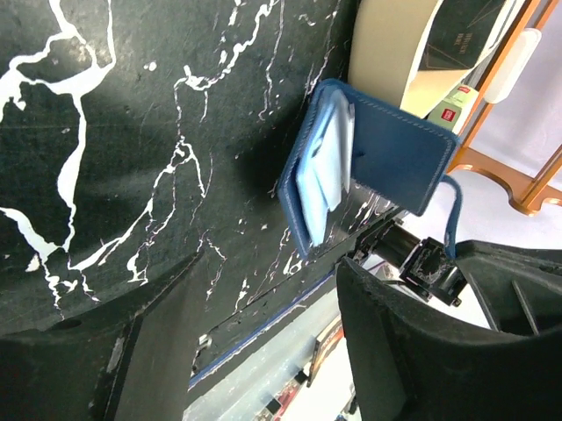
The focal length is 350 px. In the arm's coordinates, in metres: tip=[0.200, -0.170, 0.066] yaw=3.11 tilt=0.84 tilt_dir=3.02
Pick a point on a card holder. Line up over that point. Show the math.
Card holder: pixel (402, 153)
Going straight down, the gripper lands at: (193, 194)
Error right in the image ≈ 0.103 m
Error up in the image ≈ -0.007 m, after correcting for the viewing angle (in raw pixels, the point is above the landing spot)
Image right, in the arm's axes = (cos(yaw), sin(yaw)) = (cos(3.11), sin(3.11)) = (-1.000, 0.032)
Image up, in the arm's axes = (-sin(yaw), cos(yaw)) = (-0.032, -1.000)
Move = error right × image right + error up × image up = 0.103 × (-1.000, 0.032) + (-0.007) × (-0.032, -1.000) = (-0.103, 0.010) m
Target = tip + move = (0.200, -0.170) + (-0.103, 0.010) = (0.097, -0.160) m
Length of the move = √((-0.103)² + 0.010²) = 0.103 m
Lined up to begin with (within 0.02 m)? 0.103 ≥ 0.02, so no
